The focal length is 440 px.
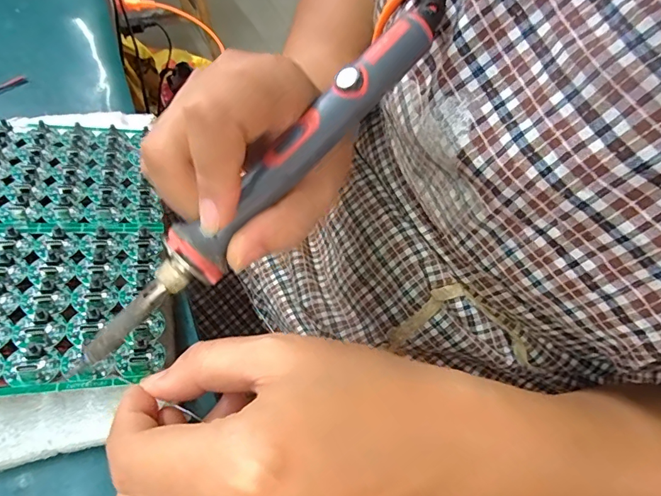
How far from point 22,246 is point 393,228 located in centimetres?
21.8

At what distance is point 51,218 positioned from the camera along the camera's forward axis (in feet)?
0.790

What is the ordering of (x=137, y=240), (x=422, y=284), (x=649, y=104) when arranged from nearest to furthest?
(x=649, y=104) → (x=137, y=240) → (x=422, y=284)

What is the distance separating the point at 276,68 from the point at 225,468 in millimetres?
140

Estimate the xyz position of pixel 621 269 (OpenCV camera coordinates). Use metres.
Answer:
(0.107, 0.008, 0.171)

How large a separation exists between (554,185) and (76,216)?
24.3 cm

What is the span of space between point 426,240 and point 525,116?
0.124 m

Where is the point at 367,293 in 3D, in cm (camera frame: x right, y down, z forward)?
(2.5, 3.3, 30.9)

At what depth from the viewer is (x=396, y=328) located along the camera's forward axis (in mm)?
290

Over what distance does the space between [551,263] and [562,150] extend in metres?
0.049

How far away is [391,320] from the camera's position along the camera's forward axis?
11.73 inches

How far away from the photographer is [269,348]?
0.535 ft

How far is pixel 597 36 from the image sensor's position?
163 millimetres

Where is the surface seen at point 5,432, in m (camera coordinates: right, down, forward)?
(-0.142, 0.081, 0.179)

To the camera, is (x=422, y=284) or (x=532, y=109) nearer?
(x=532, y=109)

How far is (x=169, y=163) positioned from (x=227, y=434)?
0.100m

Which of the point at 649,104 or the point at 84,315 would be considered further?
the point at 84,315

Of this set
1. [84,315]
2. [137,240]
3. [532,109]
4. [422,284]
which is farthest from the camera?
[422,284]

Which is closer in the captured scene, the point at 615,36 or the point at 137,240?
the point at 615,36

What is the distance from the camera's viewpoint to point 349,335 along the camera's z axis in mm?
311

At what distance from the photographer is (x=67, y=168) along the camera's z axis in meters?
0.268

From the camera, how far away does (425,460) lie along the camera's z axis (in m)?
0.152

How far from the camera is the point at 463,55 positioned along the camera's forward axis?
19.2 centimetres
